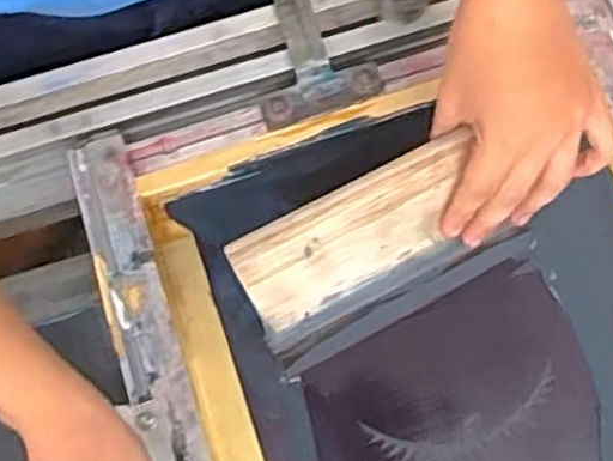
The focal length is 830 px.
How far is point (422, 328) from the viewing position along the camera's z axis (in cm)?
54.9

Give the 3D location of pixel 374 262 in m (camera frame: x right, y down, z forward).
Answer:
(0.041, 0.019, 0.493)

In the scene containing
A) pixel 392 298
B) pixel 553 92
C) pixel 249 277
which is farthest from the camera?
pixel 392 298

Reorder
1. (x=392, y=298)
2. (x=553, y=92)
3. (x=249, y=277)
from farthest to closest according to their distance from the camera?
1. (x=392, y=298)
2. (x=249, y=277)
3. (x=553, y=92)

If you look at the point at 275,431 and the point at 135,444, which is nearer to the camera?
the point at 135,444

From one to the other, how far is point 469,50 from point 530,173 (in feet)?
0.25

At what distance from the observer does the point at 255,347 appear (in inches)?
21.85

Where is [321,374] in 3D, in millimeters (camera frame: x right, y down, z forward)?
(10, 94, 545)

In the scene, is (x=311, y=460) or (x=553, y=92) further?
(x=311, y=460)

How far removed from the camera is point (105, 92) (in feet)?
1.91

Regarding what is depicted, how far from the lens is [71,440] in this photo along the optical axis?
43.3cm

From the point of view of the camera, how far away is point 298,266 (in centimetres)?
47.1

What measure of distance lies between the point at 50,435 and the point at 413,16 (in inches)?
13.95

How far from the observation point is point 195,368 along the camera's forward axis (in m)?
0.55

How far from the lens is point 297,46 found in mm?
561

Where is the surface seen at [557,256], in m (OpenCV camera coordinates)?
(0.169, 0.018, 0.550)

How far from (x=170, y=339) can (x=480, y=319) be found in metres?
0.20

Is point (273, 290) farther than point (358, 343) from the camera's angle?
No

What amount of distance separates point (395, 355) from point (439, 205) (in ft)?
0.39

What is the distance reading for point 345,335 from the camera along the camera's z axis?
54.0cm

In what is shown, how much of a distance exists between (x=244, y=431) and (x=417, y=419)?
0.11 m

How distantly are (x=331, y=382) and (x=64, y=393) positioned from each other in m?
0.18

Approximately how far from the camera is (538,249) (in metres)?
0.55
